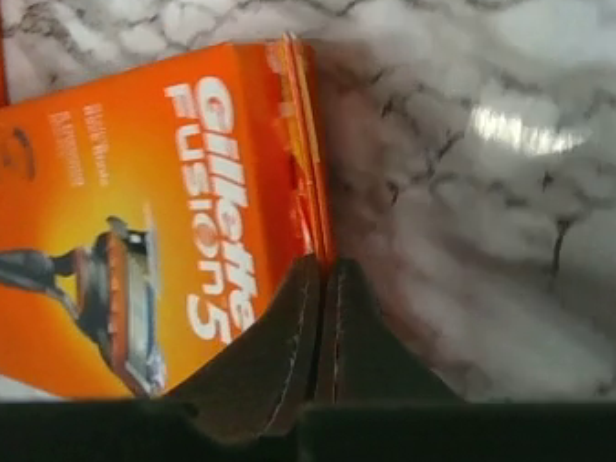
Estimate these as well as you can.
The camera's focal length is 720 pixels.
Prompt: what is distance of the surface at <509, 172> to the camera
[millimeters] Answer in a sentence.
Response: The camera sees the surface at <509, 172> at a depth of 141 mm.

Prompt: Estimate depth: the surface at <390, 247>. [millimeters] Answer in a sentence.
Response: The distance between the lens and the surface at <390, 247> is 171 mm.

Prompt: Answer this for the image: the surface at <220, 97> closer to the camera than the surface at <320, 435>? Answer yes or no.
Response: no

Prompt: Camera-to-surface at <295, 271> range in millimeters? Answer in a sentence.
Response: The surface at <295, 271> is at a depth of 136 mm.

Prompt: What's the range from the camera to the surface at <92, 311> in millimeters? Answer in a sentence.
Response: Along the camera's viewing axis, the surface at <92, 311> is 225 mm out.

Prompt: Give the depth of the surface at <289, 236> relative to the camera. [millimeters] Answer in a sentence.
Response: The surface at <289, 236> appears at a camera distance of 160 mm.

